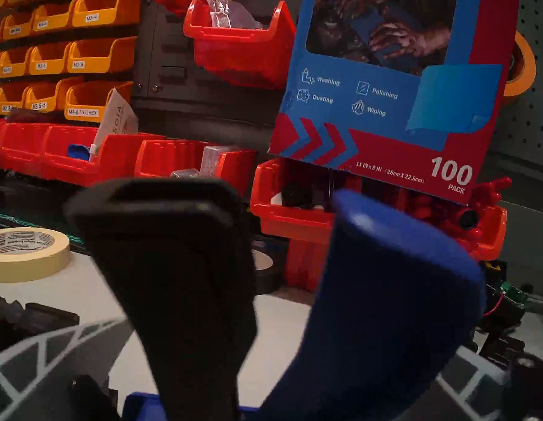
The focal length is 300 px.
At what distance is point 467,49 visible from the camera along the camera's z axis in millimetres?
228

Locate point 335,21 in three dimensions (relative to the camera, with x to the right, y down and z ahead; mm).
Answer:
(53, -153, 242)

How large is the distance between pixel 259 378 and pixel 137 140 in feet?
1.093

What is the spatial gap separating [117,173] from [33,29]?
1.204ft

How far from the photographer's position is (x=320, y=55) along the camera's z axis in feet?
0.822

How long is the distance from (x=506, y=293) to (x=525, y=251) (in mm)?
100

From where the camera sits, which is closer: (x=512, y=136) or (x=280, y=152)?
(x=280, y=152)

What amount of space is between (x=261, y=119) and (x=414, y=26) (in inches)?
11.00

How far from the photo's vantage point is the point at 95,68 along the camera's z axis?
1.414 ft

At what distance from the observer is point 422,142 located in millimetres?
252

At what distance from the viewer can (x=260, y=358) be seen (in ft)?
0.771

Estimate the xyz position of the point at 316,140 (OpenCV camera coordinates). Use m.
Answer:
(0.039, -0.061, 0.266)

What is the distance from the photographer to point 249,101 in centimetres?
47.7

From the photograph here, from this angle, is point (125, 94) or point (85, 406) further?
point (125, 94)

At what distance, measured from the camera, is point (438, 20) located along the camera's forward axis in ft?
0.743

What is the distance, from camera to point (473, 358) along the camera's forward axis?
0.213 feet

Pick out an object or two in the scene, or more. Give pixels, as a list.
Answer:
- black trigger (185, 299)

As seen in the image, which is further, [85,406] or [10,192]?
[10,192]
